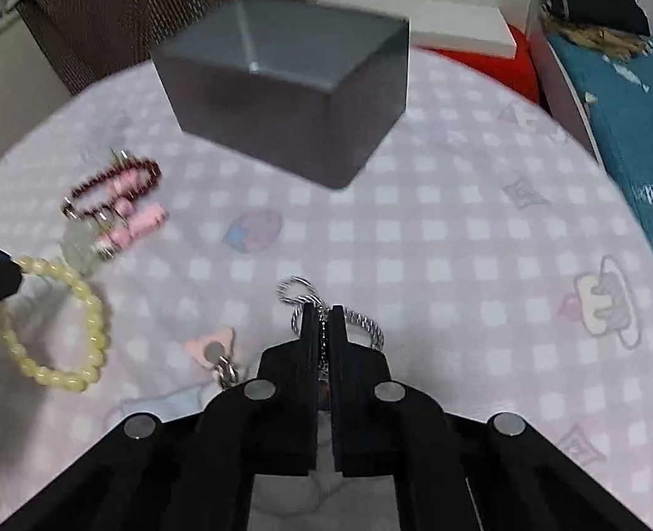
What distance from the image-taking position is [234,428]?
70mm

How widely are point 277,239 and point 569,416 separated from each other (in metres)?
0.168

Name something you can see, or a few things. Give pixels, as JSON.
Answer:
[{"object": "silver chain necklace", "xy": [357, 319]}]

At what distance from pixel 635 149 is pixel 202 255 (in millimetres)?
825

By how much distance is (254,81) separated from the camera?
17.3 centimetres

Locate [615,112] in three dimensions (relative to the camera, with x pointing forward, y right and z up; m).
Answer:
(0.629, 0.655, 0.316)

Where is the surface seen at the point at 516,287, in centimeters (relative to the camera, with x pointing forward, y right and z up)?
(17.1, 9.2, -1.3)

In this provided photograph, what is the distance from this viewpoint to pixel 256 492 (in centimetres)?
13.6

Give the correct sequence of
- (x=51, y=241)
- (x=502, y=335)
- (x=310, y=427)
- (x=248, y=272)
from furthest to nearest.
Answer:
(x=51, y=241) > (x=248, y=272) > (x=502, y=335) > (x=310, y=427)

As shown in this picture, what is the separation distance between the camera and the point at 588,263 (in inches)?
6.77

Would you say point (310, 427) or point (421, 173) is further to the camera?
point (421, 173)

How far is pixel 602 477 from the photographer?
0.117 m

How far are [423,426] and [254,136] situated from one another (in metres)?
0.186

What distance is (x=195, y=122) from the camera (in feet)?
0.776

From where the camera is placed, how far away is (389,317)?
0.562 ft

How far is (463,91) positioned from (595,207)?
13.0 centimetres

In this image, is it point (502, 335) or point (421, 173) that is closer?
point (502, 335)

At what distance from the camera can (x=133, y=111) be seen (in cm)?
28.0
